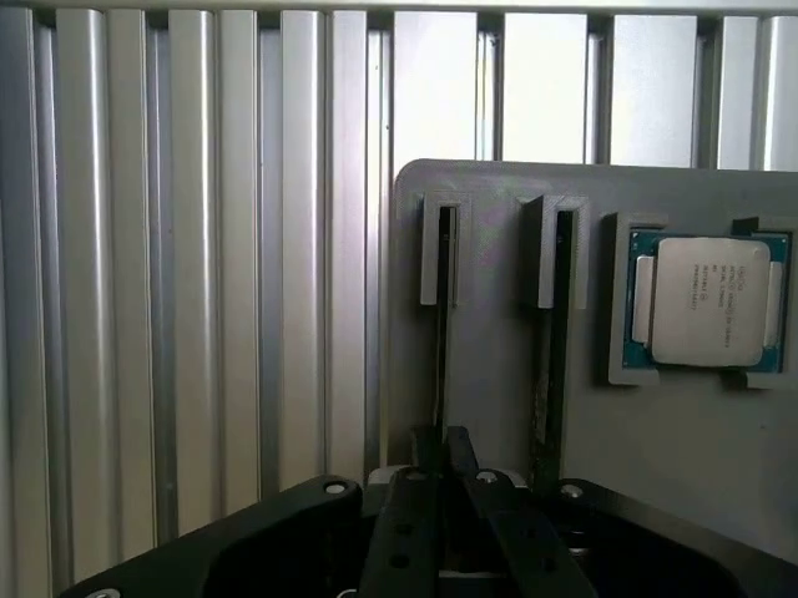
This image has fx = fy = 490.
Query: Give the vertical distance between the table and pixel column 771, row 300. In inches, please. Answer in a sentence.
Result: It's 0.8 in up.
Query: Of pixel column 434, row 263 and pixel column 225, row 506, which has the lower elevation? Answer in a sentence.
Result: It's pixel column 225, row 506.
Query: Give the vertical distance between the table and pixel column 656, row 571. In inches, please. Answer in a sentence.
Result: Its height is 3.7 in.
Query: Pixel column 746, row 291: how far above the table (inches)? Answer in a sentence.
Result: Its height is 0.9 in.
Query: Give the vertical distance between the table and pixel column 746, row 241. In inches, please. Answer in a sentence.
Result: It's 0.9 in up.
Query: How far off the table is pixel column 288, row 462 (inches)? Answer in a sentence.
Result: Its height is 0.0 in.
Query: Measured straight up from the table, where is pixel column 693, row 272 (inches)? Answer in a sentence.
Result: Its height is 0.9 in.
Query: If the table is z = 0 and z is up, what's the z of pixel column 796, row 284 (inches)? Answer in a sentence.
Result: It's 0.7 in up.
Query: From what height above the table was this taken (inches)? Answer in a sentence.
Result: The camera is at 7.1 in.
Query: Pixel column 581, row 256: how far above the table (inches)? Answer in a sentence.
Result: It's 1.2 in up.
